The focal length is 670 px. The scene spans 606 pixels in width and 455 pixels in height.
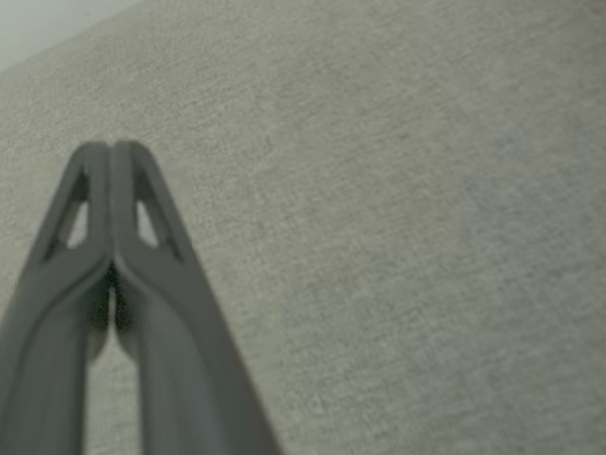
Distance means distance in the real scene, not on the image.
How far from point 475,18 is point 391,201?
0.100 meters

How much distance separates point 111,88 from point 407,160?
0.177 metres

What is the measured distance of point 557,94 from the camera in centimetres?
25.0

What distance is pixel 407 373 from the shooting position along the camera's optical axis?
203mm

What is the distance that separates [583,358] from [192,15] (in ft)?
0.899

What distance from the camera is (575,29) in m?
0.269

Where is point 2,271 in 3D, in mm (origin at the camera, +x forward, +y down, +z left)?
(272, 22, 129)

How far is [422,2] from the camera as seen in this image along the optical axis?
30.7 centimetres

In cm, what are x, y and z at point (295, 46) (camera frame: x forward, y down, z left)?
(31.4, -8.5, 0.3)

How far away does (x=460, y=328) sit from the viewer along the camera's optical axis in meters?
0.208

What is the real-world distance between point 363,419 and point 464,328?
0.038 metres

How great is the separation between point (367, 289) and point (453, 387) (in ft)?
0.122

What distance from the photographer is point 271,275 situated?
23.2 cm

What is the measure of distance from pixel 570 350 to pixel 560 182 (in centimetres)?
5.5

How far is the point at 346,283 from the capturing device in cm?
22.4

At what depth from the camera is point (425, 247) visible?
225mm

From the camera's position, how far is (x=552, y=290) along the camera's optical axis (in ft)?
0.683

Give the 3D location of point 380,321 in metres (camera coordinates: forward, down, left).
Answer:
(0.213, 0.026, -0.021)
